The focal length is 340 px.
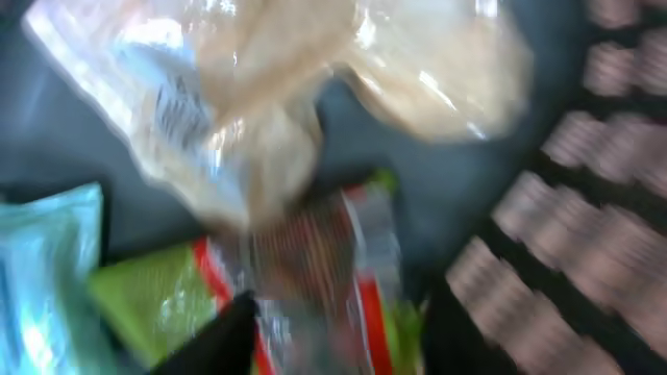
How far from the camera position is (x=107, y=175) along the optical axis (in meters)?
0.178

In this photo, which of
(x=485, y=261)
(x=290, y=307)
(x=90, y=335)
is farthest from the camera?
(x=485, y=261)

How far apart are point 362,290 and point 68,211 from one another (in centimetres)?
15.0

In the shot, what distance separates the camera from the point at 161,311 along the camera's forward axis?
0.153 meters

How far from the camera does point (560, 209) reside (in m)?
0.200

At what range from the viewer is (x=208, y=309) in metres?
0.155

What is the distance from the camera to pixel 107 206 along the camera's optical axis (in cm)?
18.2

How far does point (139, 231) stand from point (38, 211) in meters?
0.045

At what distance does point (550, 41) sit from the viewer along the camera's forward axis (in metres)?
0.178

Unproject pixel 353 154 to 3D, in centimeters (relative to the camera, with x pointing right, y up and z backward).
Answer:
(1.1, 1.8, -18.1)

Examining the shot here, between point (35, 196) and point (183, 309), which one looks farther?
point (35, 196)

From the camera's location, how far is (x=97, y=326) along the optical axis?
0.174 metres

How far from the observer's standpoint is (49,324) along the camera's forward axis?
0.160 m

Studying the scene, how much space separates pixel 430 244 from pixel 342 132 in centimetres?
8.2

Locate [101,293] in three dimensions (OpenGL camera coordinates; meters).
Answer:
(-0.103, -0.046, -0.148)

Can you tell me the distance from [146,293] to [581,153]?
23.9cm

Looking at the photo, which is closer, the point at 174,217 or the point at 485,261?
the point at 174,217
